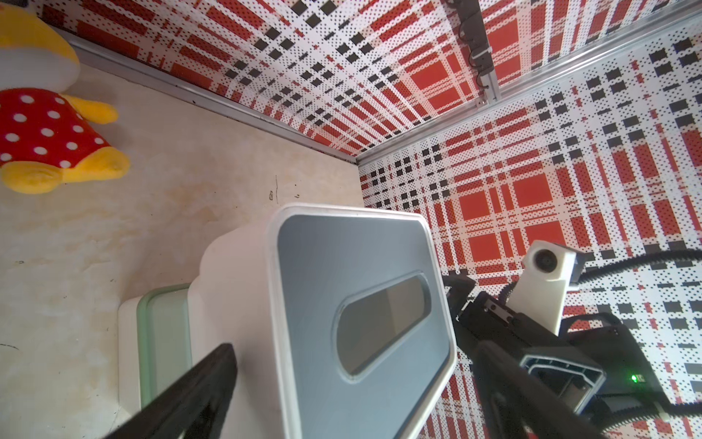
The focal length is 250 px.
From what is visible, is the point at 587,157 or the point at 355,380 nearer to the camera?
the point at 355,380

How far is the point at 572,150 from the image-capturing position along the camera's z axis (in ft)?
1.934

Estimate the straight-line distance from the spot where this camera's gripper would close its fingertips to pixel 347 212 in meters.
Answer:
0.068

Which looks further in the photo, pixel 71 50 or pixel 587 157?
pixel 587 157

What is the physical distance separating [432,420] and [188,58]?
41.92 inches

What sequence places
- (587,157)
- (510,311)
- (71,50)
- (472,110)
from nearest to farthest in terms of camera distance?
(510,311) → (71,50) → (587,157) → (472,110)

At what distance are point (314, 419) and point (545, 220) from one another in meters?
0.720

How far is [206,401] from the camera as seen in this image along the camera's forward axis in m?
0.078

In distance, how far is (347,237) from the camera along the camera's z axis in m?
0.131

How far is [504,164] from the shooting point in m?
0.672

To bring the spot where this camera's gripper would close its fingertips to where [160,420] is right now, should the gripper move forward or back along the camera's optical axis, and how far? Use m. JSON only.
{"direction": "back", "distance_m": 0.034}

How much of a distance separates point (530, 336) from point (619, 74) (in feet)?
2.178

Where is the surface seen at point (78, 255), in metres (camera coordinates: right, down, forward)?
(-0.340, 0.044, 0.302)

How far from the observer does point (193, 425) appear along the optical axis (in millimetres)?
78

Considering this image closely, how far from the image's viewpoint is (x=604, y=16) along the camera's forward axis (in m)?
0.482

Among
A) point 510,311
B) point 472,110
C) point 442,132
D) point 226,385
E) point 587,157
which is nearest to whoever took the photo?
point 226,385

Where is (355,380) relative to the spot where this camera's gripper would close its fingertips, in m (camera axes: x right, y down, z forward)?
(0.000, 0.018, 0.015)

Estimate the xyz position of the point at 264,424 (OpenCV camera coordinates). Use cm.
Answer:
(-3.2, 6.8, 8.6)

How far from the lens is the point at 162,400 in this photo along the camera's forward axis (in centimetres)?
6.7

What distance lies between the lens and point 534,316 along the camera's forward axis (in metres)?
0.249

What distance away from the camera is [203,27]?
397 mm

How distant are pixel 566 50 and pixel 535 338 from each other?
0.649m

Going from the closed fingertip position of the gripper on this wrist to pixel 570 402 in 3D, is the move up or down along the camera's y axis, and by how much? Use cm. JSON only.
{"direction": "down", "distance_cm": 8.0}

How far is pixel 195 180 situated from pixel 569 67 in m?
0.843

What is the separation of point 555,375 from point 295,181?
1.860 feet

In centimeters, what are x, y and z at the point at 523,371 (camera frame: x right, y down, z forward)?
(5.2, 4.5, 7.6)

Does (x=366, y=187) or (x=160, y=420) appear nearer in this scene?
(x=160, y=420)
